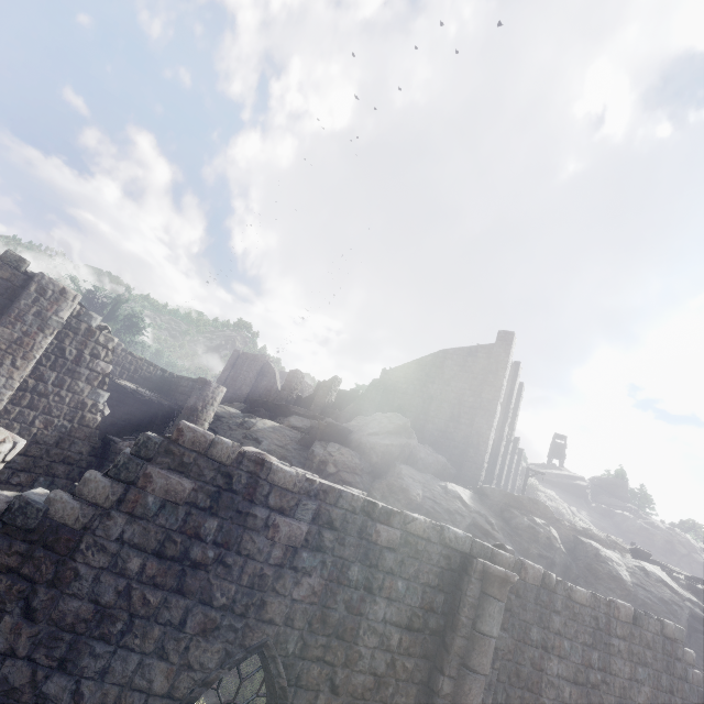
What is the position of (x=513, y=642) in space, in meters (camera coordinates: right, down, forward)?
(3.63, 6.55, 7.93)

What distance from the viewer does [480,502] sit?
20.1 meters

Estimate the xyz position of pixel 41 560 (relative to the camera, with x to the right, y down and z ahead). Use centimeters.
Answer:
(-449, 301, 509)

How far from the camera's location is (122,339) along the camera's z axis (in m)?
40.3

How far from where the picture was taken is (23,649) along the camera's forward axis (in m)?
4.84

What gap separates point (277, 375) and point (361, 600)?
3289 centimetres

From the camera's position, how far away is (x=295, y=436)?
25.4 meters

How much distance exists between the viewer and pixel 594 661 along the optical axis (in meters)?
8.71

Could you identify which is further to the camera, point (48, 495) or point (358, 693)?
point (358, 693)

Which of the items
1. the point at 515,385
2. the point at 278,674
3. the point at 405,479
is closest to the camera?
the point at 278,674

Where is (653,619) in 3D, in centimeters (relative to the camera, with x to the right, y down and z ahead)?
(840, 745, 980)

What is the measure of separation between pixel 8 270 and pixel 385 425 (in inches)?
768

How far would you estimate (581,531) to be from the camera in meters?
20.2

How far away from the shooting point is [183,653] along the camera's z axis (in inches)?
216

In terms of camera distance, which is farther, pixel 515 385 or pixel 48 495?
pixel 515 385

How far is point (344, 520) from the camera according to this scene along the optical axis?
270 inches

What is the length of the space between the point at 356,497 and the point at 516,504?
17457 millimetres

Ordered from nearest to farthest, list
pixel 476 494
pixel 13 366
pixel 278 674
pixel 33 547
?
pixel 33 547 → pixel 278 674 → pixel 13 366 → pixel 476 494

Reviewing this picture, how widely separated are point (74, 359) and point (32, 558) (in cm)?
971

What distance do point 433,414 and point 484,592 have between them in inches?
834

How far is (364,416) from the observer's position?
30.4 m

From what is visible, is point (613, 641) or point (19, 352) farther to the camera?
point (19, 352)

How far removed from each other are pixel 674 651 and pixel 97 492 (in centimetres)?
1512
